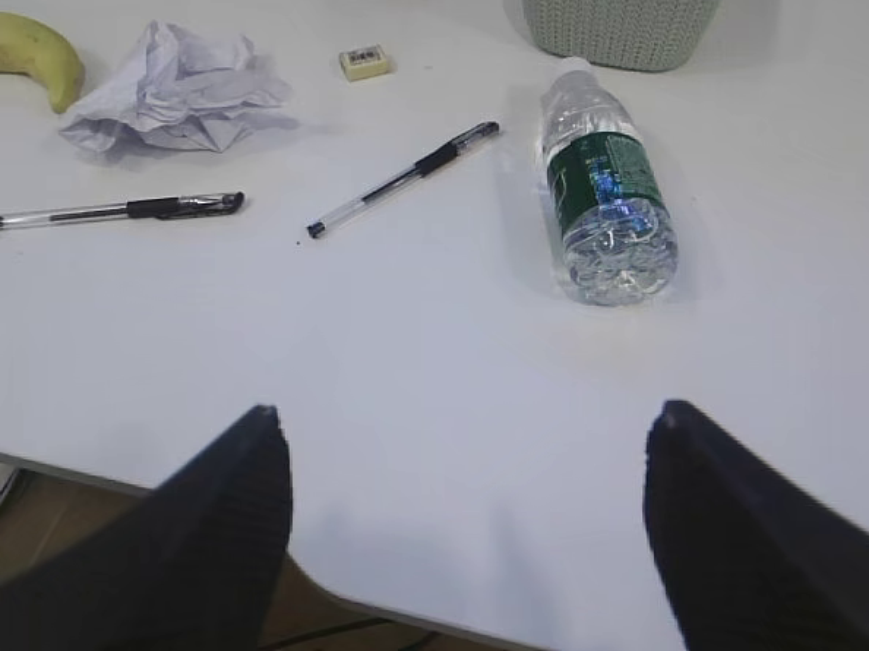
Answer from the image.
Estimate the left/right move needed to align the gripper with the bottle @ column 603, row 190. I need it in inches.
Answer:
right: 3.0 inches
Would a 4.3 inches advance of the TCP along its approach vector fall short of the bottle @ column 603, row 190? (yes/no)
Answer:
yes
